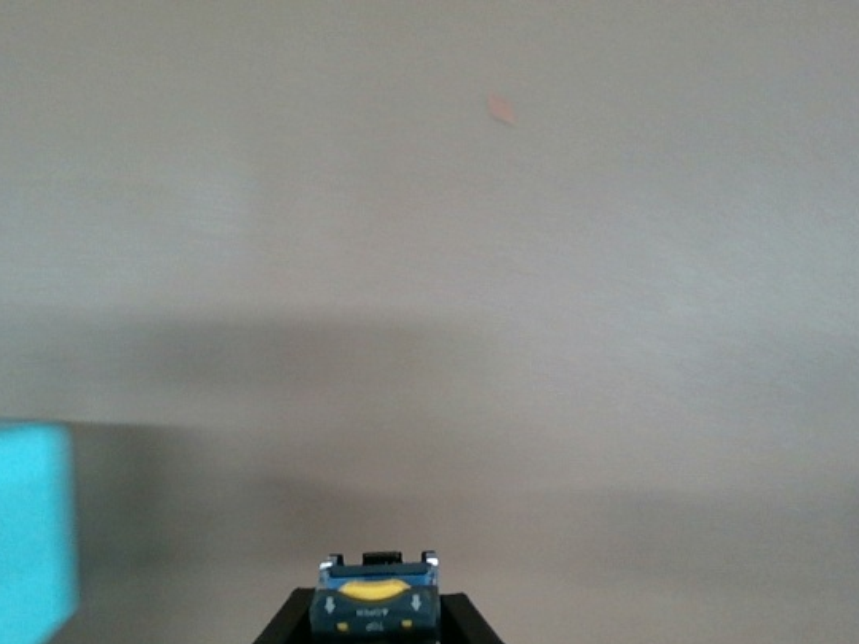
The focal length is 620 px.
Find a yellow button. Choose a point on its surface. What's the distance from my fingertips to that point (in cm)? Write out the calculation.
Where the fingertips would meet: at (383, 621), depth ≈ 16.4 cm
Yellow button: at (358, 589), depth ≈ 13.0 cm
Ahead = object depth − fingertip depth = 13.0 − 16.4 = -3.4 cm
Right of the fingertips ≈ -0.3 cm
Down from the fingertips ≈ -2.0 cm
Distance = √(ahead² + right² + down²) = √((-3.4)² + (-0.3)² + (-2.0)²) = 4.0 cm
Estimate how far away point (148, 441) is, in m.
0.28
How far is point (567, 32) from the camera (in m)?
0.25
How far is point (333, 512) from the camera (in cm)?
28.2
